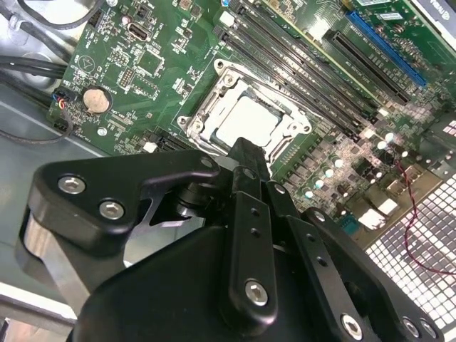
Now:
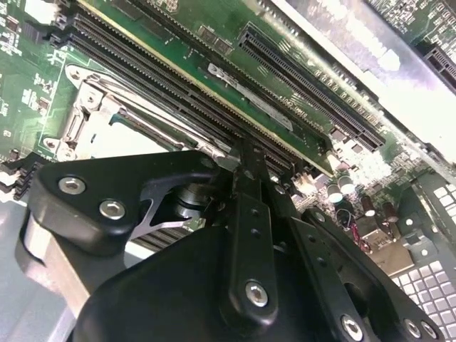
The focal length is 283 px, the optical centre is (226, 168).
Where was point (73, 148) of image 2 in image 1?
[203, 121]
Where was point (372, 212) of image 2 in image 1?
[406, 153]
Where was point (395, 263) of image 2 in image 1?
[426, 186]
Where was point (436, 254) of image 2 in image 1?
[454, 169]
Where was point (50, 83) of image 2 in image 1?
[198, 72]
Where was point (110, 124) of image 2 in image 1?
[238, 99]
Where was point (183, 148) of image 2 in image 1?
[284, 115]
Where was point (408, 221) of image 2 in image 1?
[427, 161]
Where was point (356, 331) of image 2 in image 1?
on the gripper
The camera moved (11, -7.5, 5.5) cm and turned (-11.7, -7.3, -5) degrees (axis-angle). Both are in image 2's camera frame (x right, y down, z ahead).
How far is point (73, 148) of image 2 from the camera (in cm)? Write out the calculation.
Same point in image 1: (203, 121)
Lens distortion: small
Corrected for the turn = (203, 121) rotated by (11.7, 7.3, 5) degrees = (246, 58)
Shift in x = 246 - 73 = 173 px
Pixels from centre = 246 - 226 = 20 px
Depth = (focal length · move right - pixels from centre · move ahead) / shift = (283 · 11 - 20 · 5.5) / 173 = (3113 - 110) / 173 = 3003 / 173 = 17.4 cm
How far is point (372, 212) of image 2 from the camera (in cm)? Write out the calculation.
Same point in image 1: (406, 153)
Lens distortion: small
Corrected for the turn = (406, 153) rotated by (11.7, 7.3, 5) degrees = (471, 109)
Shift in y = 109 - 212 = -103 px
Pixels from centre = 109 - 168 = -59 px
Depth = (focal length · move down - pixels from centre · move ahead) / shift = (283 · (-7.5) - (-59) · 5.5) / (-103) = (-2122.5 - (-324.5)) / (-103) = -1798 / (-103) = 17.5 cm
